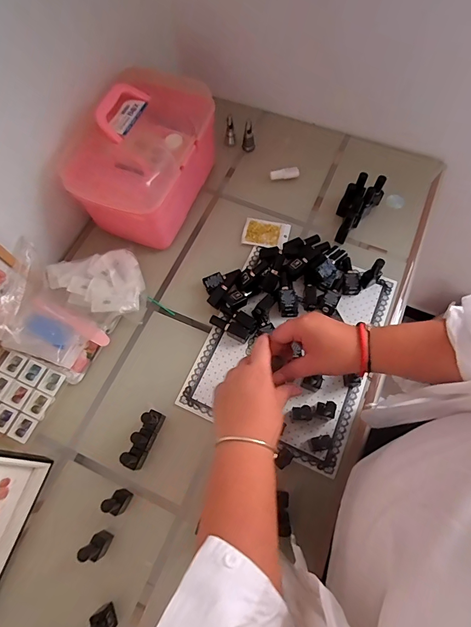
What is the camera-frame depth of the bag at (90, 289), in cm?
71.6
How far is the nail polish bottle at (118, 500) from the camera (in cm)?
55.0
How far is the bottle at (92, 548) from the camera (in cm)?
53.0
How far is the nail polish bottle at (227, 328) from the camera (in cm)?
67.8
